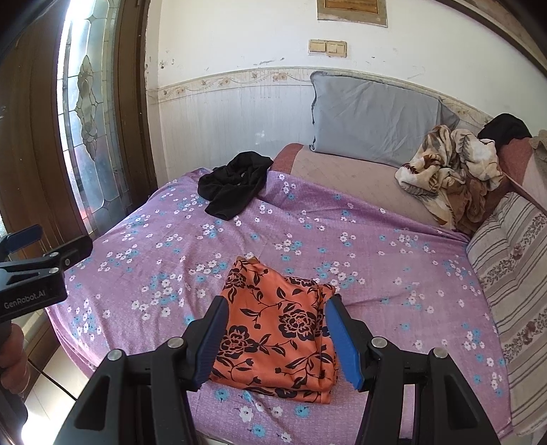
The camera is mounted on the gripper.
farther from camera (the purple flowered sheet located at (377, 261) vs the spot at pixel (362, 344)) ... The purple flowered sheet located at (377, 261).
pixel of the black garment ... (232, 190)
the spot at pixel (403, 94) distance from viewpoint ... 66.6 centimeters.
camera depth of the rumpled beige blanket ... 61.0 centimeters.
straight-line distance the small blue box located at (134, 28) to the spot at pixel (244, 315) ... Small blue box not found.
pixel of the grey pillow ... (374, 115)
